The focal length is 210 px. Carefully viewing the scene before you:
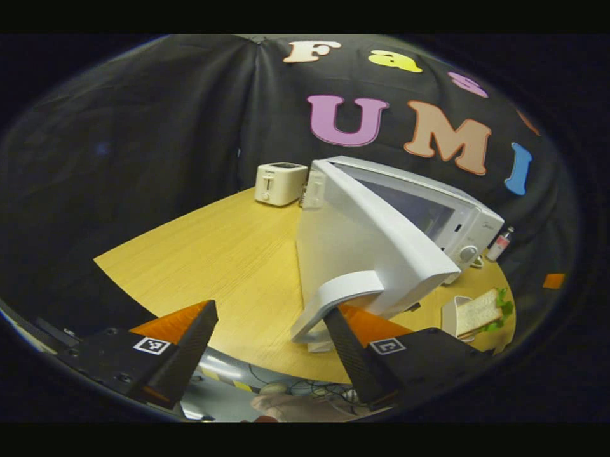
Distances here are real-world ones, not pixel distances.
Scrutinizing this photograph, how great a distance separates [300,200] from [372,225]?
61.8 cm

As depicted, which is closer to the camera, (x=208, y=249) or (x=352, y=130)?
(x=208, y=249)

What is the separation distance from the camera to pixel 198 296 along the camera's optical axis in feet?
0.945

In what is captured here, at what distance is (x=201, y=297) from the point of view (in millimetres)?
288

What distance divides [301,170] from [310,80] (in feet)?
1.485

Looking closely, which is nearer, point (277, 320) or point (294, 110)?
point (277, 320)

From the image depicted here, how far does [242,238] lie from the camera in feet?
1.579

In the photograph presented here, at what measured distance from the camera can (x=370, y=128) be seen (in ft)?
2.115

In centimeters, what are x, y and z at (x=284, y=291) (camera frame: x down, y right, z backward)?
(12.8, -3.3, -34.5)

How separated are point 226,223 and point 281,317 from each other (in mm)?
354

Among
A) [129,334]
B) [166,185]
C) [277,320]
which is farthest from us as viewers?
[166,185]

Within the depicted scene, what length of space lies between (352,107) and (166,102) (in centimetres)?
66.2

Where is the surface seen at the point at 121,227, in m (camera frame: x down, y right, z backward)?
(-0.007, -0.601, -0.470)

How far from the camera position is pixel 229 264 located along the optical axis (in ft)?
1.254

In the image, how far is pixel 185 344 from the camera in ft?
0.233

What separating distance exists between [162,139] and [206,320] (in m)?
0.686

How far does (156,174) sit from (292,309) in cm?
63.9

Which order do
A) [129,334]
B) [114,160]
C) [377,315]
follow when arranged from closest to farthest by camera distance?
[129,334] < [377,315] < [114,160]

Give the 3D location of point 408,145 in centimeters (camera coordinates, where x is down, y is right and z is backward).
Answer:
(-34.0, 39.2, -61.5)

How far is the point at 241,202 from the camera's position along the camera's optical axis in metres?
0.693

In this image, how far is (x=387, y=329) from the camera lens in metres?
0.099

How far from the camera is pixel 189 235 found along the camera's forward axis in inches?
17.44

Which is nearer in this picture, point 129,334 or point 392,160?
point 129,334
